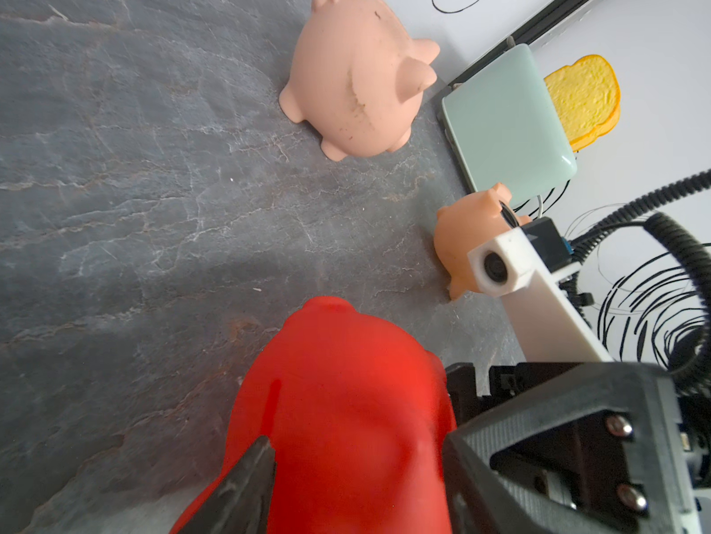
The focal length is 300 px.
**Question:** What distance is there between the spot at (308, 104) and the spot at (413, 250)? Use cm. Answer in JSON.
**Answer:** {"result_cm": 18.6}

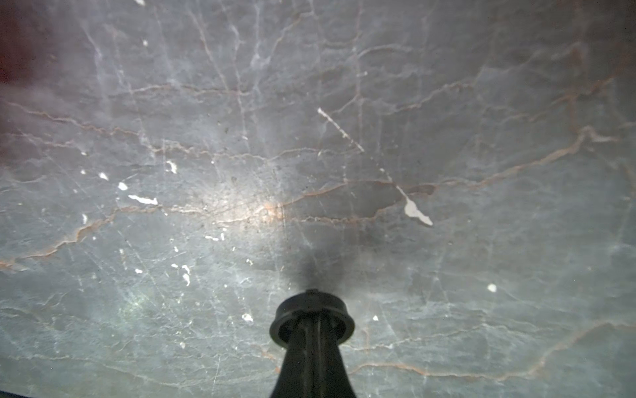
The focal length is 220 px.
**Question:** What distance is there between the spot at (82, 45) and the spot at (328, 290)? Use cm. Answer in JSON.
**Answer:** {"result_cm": 14.0}

